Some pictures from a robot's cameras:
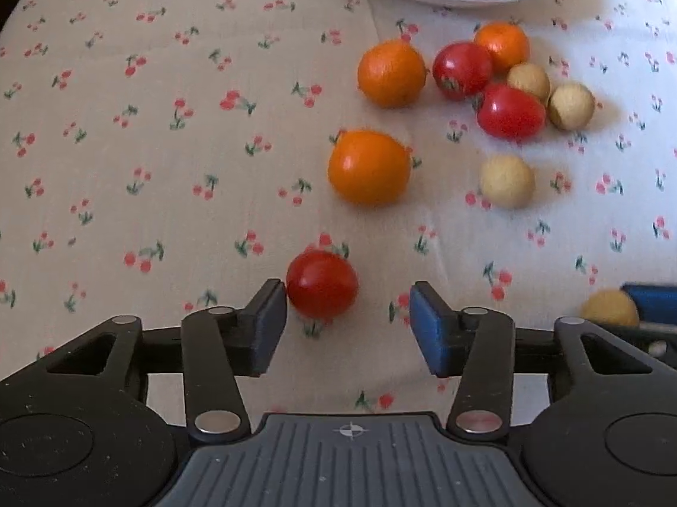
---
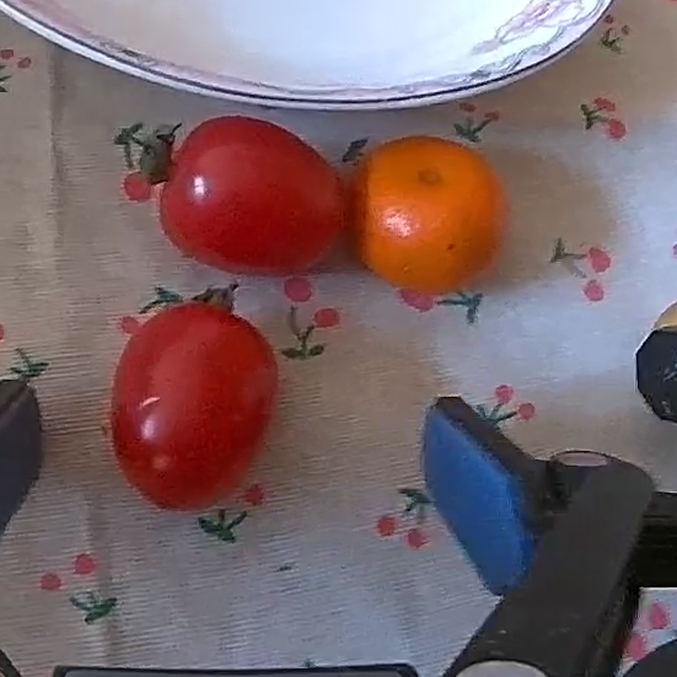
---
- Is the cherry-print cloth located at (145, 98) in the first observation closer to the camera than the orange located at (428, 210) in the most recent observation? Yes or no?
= no
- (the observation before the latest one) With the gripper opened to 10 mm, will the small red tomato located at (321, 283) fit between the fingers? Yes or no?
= no
